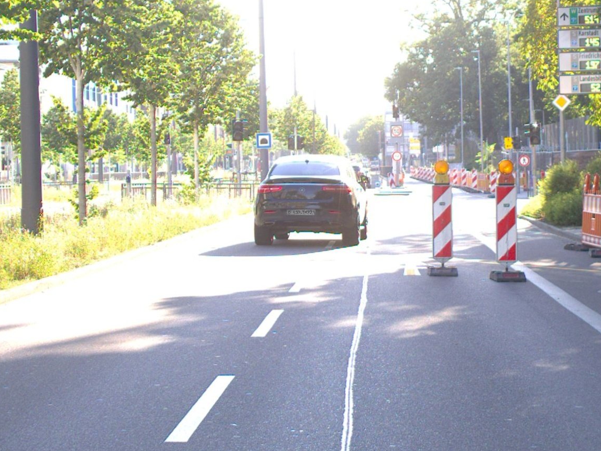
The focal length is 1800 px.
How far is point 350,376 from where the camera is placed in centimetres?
1344

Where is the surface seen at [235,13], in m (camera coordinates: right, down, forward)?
(-1.58, -5.12, 43.65)

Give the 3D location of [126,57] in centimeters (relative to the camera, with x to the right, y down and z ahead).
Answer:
(-320, -306, 3301)

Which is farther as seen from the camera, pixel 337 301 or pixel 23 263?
pixel 23 263

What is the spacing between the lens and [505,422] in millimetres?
10815

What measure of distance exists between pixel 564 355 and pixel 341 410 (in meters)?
3.76

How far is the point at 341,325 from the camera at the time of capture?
17460 mm

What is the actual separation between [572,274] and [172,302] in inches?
340

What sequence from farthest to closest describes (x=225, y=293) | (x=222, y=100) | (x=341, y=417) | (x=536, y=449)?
(x=222, y=100)
(x=225, y=293)
(x=341, y=417)
(x=536, y=449)

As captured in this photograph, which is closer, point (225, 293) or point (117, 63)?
point (225, 293)

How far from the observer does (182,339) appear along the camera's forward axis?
1604 cm

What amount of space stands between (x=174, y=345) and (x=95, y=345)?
677mm

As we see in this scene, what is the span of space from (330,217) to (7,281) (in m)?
12.5

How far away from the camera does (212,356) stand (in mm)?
14591

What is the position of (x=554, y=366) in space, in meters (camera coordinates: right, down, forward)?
(1.95, 1.08, 13.82)

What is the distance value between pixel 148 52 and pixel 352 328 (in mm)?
16514

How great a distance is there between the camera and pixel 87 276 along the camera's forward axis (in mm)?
24048

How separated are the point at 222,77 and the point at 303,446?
43844mm

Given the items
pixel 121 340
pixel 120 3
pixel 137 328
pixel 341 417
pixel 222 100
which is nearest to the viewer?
pixel 341 417

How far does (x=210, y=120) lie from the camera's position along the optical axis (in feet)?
175

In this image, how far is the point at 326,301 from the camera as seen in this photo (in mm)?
20494

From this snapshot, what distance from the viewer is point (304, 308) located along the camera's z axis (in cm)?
1964
